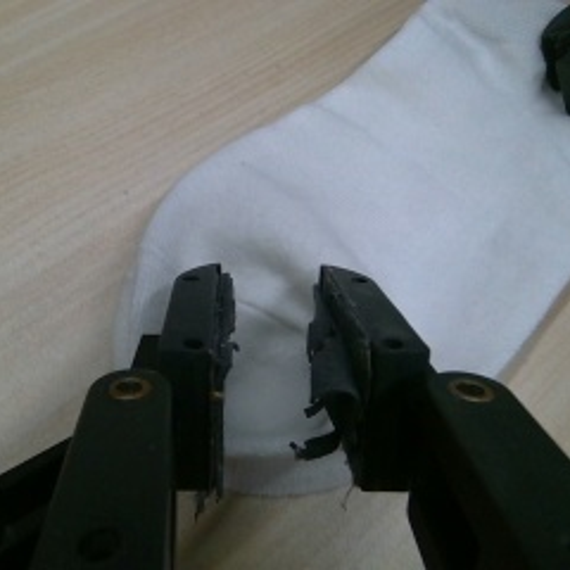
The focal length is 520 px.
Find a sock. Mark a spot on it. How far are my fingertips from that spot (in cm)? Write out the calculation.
Where the fingertips would meet: at (272, 319), depth ≈ 11.4 cm
Sock: at (428, 184), depth ≈ 14.6 cm
Ahead = object depth − fingertip depth = 14.6 − 11.4 = 3.2 cm
Right of the fingertips ≈ 4.7 cm
Down from the fingertips ≈ -3.6 cm
Straight-line distance = √(ahead² + right² + down²) = √(3.2² + 4.7² + (-3.6)²) = 6.7 cm
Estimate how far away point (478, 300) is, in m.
0.13
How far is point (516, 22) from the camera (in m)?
0.17
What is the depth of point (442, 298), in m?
0.12
